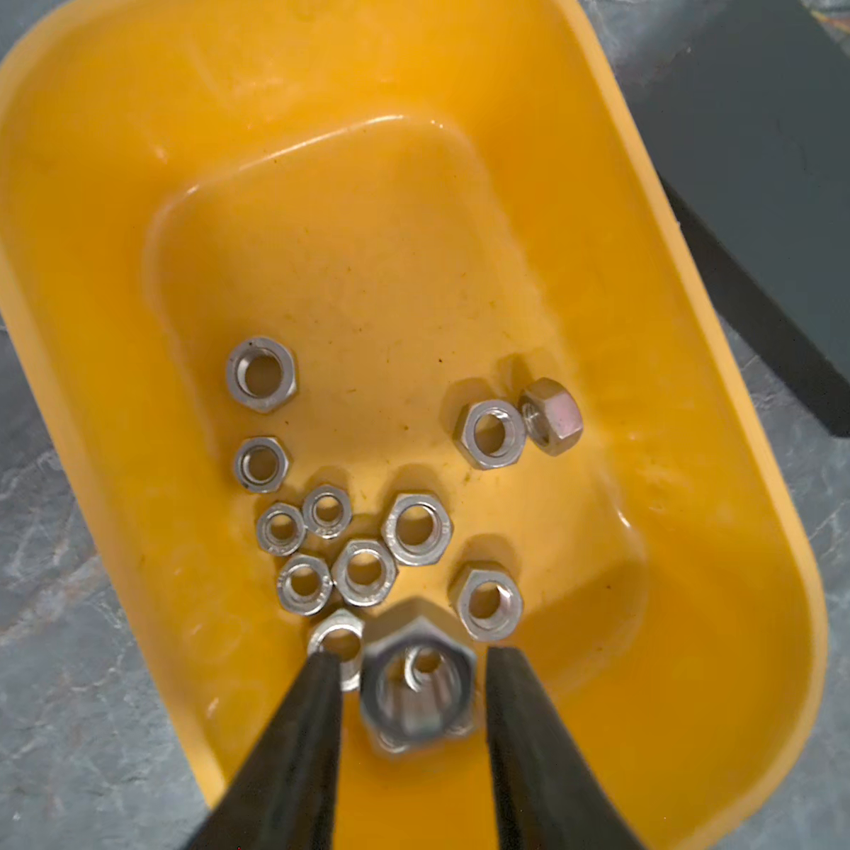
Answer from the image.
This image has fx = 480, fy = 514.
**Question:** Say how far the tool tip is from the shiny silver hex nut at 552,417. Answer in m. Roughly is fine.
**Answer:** 0.11 m.

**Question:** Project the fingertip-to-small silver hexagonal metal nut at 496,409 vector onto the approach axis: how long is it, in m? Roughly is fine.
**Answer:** 0.10 m.

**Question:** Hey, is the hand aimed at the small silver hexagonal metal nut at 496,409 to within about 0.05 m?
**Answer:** Yes.

